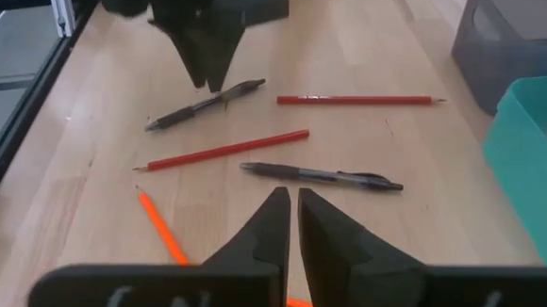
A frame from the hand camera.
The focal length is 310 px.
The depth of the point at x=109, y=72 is 39.5 cm.
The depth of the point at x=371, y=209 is 25.8 cm.
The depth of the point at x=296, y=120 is 32.2 cm.
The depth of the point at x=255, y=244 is 6.5 cm.
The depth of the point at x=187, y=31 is 26.5 cm.
